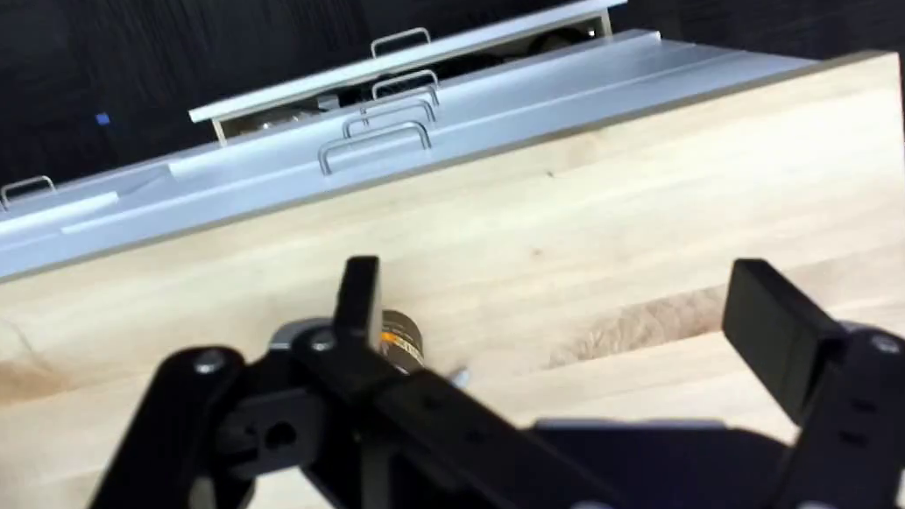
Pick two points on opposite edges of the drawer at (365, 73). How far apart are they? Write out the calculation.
Real size: about 75.3 cm
Edges: (192, 118), (608, 11)
Size in pixels = sqrt((608 - 192)^2 + (118 - 11)^2) = 430 px
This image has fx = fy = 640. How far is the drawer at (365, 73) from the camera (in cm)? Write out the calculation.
Depth = focal length * real size / size in pixels = 640 * 75.3 / 430 = 112.1 cm
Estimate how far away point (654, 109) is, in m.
0.487
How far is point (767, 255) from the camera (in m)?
0.514
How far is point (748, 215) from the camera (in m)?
0.504
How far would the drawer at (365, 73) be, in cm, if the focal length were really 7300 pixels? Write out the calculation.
Depth = focal length * real size / size in pixels = 7300 * 75.3 / 430 = 1278.3 cm
